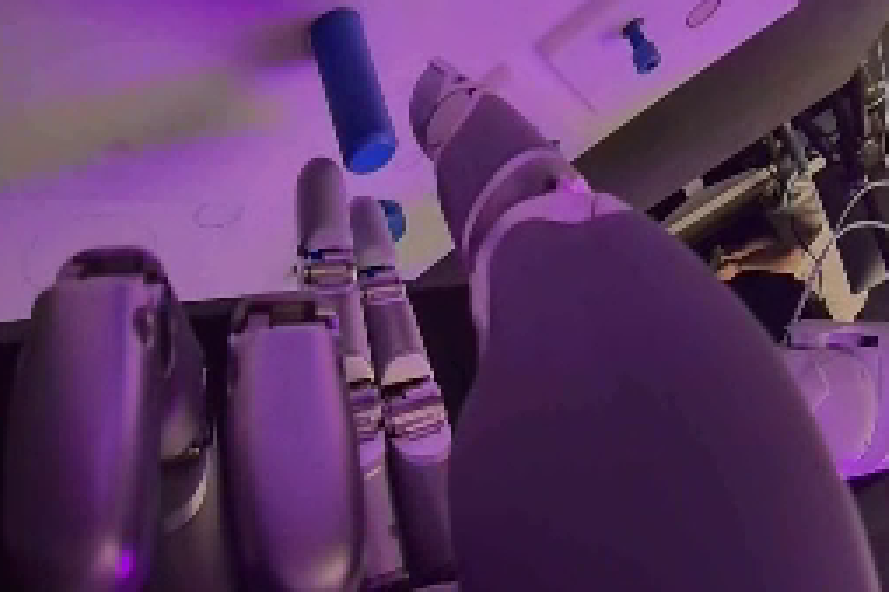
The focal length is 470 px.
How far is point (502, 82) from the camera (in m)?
0.220
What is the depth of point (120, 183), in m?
0.146
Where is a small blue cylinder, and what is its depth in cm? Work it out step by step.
Pixel: (358, 110)
Endpoints: (333, 13), (374, 169)
Size in pixels = √((374 - 333)² + (169 - 13)²) = 161 px
Actual size ≈ 4.6 cm
Depth = focal length × actual size / size in pixels = 470 × 4.6 / 161 = 13.4 cm
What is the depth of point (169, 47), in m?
0.115
